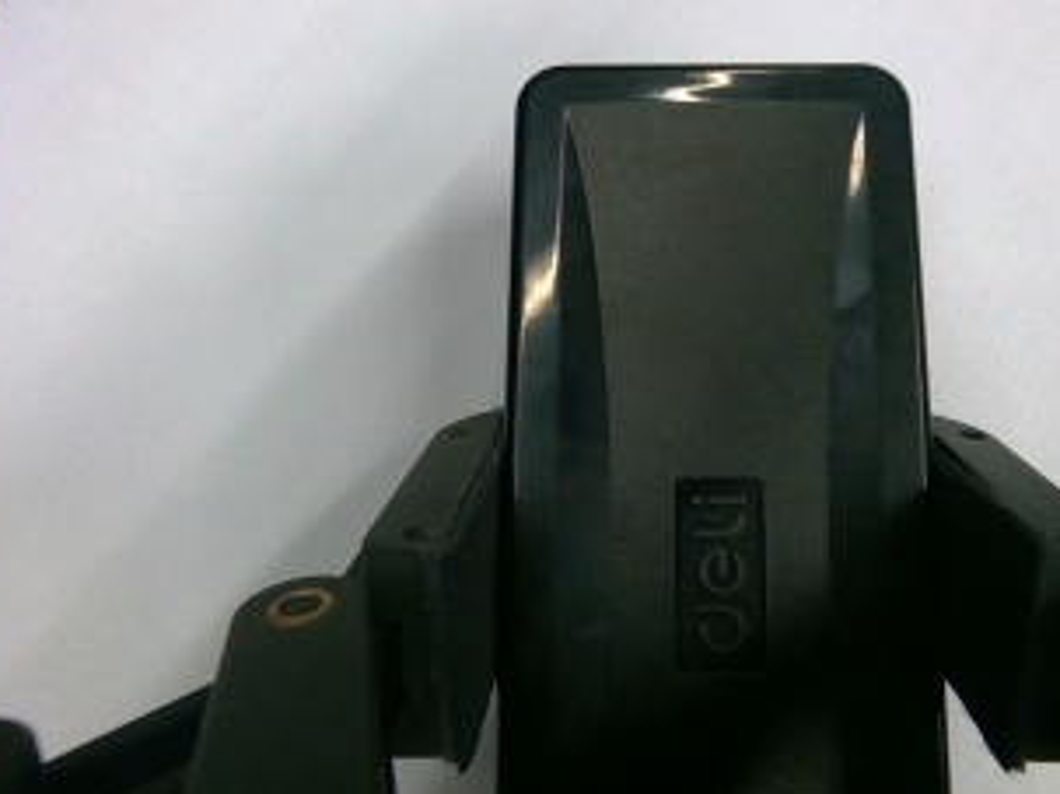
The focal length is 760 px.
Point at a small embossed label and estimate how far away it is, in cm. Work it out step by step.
Pixel: (718, 501)
Opposite edges: (720, 480), (720, 669)
Size in the image = 669 - 480 = 189 px
Actual size ≈ 1.9 cm
Depth = focal length · actual size / size in the image = 760 · 1.9 / 189 = 7.6 cm
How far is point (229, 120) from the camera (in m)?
0.13
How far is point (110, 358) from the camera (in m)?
0.12
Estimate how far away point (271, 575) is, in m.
0.11
